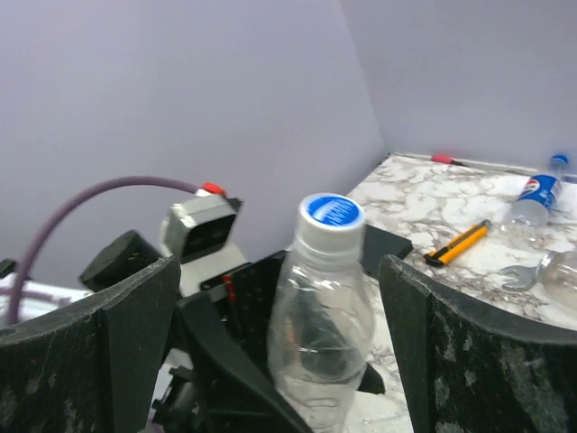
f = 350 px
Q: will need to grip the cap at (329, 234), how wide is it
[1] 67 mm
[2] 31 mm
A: [2] 31 mm
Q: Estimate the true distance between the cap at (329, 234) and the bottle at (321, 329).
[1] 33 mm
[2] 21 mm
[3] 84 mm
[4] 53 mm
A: [4] 53 mm
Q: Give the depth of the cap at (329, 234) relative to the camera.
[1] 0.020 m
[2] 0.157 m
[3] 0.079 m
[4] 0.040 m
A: [2] 0.157 m
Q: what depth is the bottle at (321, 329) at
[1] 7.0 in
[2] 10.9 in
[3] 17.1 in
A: [1] 7.0 in
